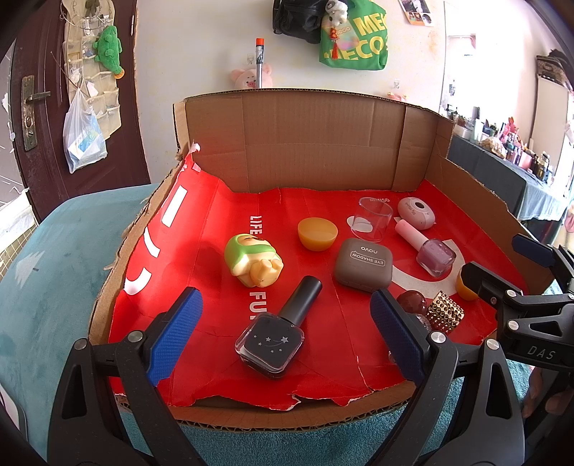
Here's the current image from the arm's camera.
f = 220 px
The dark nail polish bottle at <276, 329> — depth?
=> Looks like 4.8 inches.
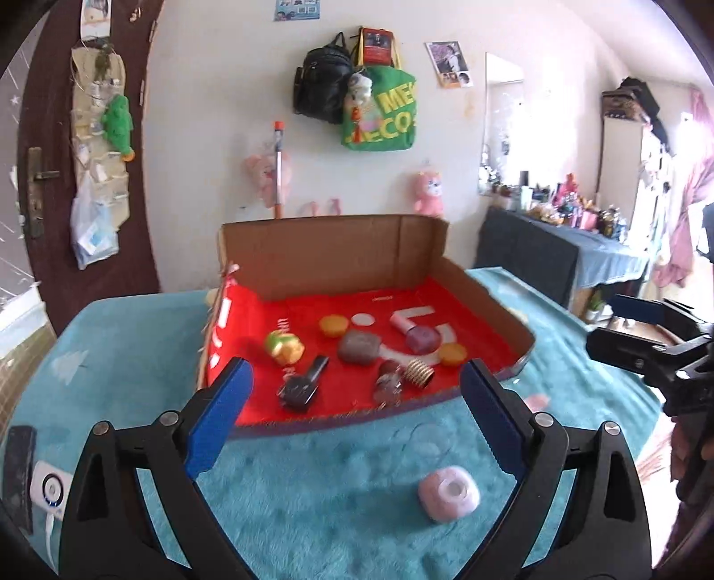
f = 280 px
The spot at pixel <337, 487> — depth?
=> Looks like 7.3 inches.
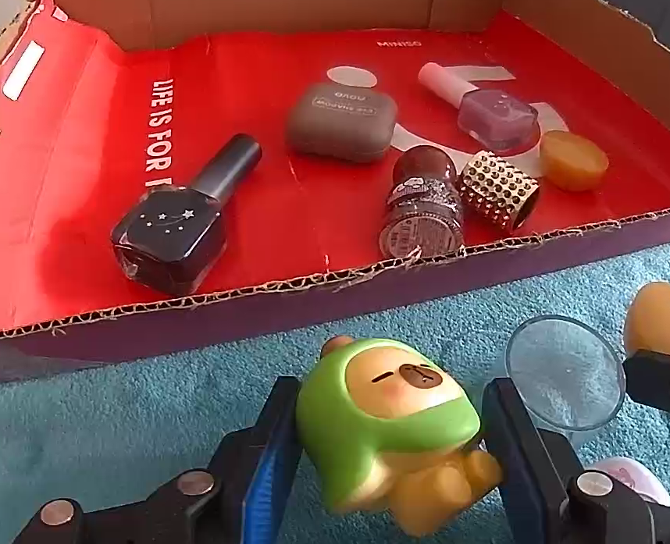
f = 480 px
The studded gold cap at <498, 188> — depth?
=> Looks like 7.3 inches.
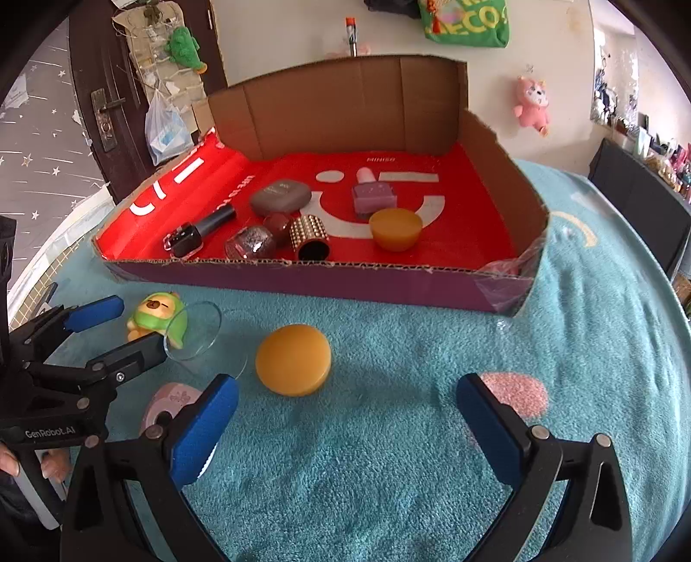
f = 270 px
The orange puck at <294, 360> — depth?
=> Looks like 4.7 inches.
